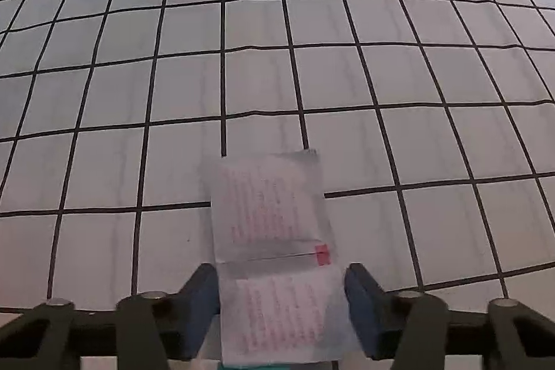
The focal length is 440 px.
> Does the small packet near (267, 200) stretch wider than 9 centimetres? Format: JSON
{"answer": false}
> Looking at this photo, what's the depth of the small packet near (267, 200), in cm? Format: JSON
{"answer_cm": 19.0}
